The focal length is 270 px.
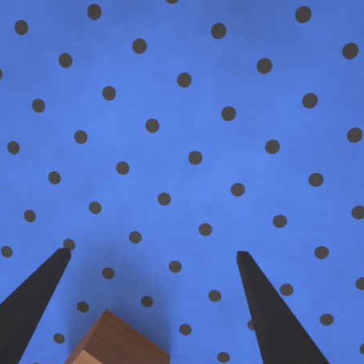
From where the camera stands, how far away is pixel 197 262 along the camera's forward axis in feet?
0.593

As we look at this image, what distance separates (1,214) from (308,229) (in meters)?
0.205

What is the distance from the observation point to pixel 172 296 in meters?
0.187

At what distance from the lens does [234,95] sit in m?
0.160

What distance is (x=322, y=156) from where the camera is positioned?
16.2 centimetres

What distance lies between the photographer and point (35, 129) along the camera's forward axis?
17.4 centimetres

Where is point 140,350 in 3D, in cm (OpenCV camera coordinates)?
(-2.7, 11.2, 18.1)

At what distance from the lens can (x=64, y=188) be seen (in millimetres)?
180

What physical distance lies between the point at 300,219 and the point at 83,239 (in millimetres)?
143

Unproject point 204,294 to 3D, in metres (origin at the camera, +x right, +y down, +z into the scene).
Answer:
(0.015, 0.076, 0.185)

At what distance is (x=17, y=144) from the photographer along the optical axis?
0.581 ft

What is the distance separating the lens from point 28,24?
0.534 feet

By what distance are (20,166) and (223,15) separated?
15.8 cm

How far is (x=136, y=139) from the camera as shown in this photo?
170 mm

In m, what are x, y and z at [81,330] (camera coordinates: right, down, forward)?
(-0.073, 0.108, 0.198)
